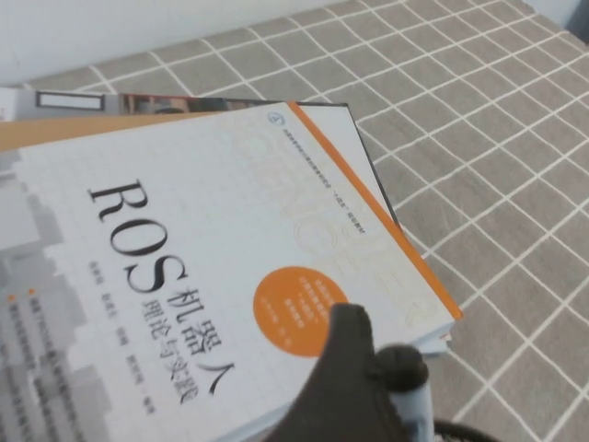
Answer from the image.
| pixel (563,255) z distance from camera (cm) | 38.0 |
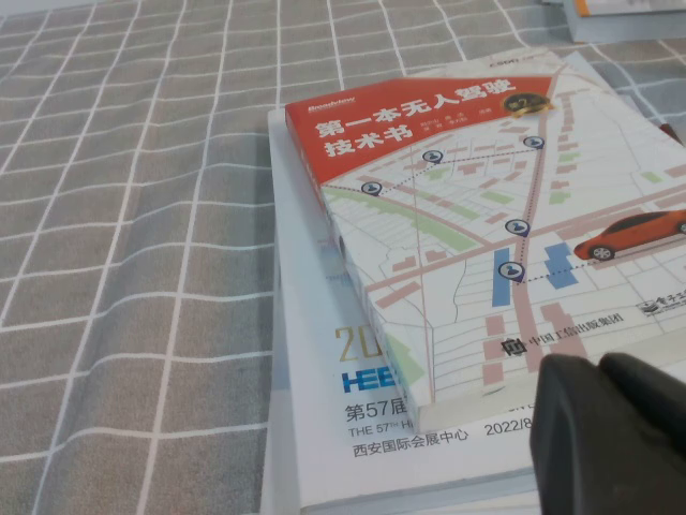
| pixel (166,220) z distance from camera (cm) | 38.0 |
